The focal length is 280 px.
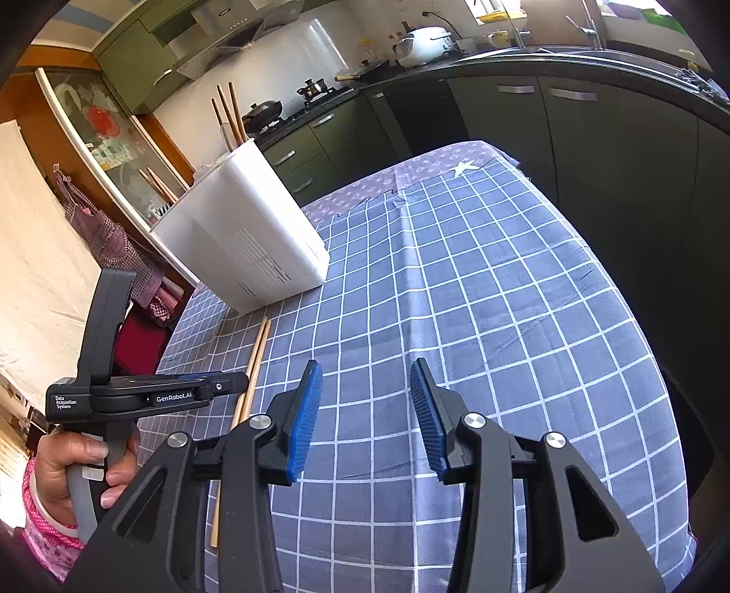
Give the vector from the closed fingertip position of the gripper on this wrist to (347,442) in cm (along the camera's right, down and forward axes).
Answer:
(-1.1, 5.4, 3.5)

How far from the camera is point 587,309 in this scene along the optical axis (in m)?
0.137

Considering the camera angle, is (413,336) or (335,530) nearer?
(335,530)

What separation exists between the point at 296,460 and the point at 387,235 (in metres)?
0.248

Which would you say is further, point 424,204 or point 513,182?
point 424,204

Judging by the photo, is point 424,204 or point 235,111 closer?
point 235,111

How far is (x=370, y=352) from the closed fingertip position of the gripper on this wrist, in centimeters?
7.4

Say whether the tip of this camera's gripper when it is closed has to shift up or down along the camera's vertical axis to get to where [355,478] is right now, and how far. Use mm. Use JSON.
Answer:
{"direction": "down", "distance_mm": 71}

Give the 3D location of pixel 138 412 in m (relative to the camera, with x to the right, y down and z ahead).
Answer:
(-0.141, 0.070, 0.125)

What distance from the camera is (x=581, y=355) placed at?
0.408 feet

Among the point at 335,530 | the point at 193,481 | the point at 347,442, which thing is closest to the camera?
the point at 193,481

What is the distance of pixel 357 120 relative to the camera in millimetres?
1478

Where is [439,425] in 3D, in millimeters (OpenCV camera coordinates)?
(24, 38, 78)

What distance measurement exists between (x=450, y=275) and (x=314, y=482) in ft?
0.595

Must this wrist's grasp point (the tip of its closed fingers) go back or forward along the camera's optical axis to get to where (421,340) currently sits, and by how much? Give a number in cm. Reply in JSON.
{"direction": "forward", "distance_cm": 5.9}

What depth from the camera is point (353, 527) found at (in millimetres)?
123

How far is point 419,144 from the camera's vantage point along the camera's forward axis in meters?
1.280

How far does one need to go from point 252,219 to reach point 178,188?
1.779 meters

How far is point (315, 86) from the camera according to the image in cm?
145.9

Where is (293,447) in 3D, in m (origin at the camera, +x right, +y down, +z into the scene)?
(-0.020, 0.042, 0.071)

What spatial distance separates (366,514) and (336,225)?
0.324 meters

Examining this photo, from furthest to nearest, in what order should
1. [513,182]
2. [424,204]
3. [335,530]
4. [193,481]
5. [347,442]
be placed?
1. [424,204]
2. [513,182]
3. [347,442]
4. [335,530]
5. [193,481]

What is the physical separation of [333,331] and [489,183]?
22.8 centimetres

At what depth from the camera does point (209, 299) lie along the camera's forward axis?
1.422ft

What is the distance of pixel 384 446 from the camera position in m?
0.152

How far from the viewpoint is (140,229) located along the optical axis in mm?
935

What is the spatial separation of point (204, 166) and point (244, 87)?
702 mm
